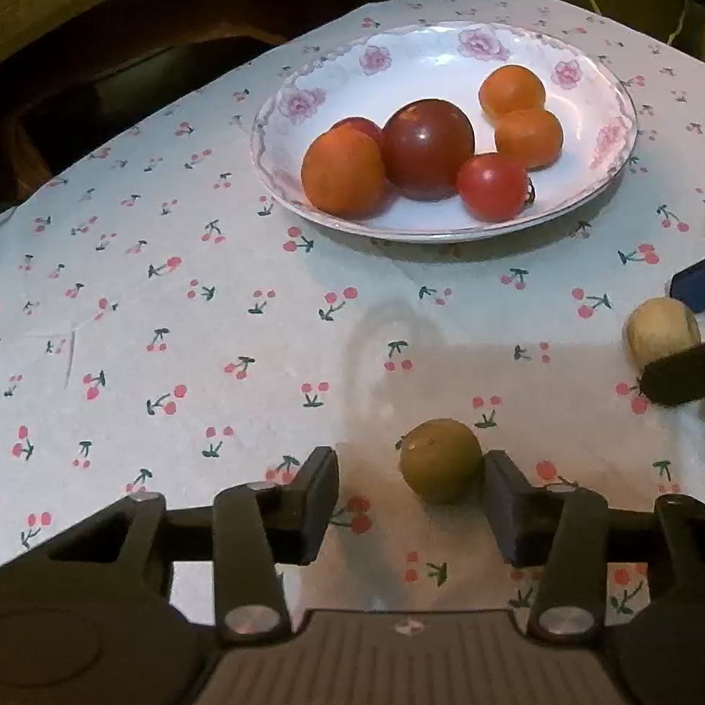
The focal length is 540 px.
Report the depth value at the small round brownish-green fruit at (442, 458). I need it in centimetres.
approximately 14.1 cm
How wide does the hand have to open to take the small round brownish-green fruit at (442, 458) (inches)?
approximately 0.9 in
